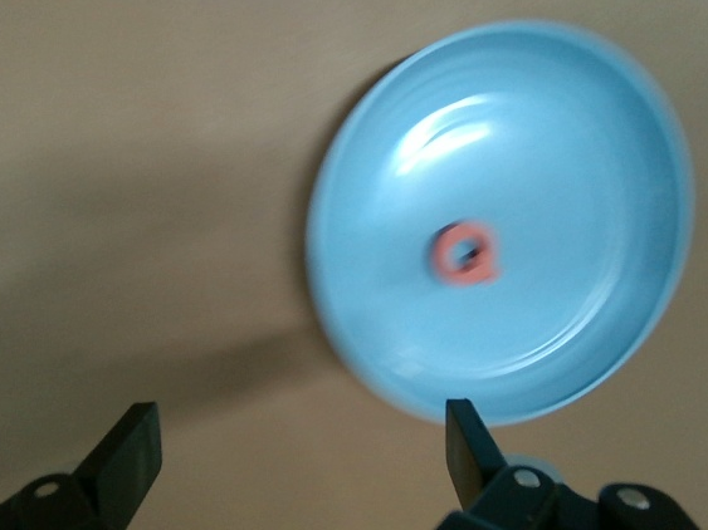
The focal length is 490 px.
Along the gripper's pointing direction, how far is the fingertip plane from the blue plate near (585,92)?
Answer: about 0.092 meters
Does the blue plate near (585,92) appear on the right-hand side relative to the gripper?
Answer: yes
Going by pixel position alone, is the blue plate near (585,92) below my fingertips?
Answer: no
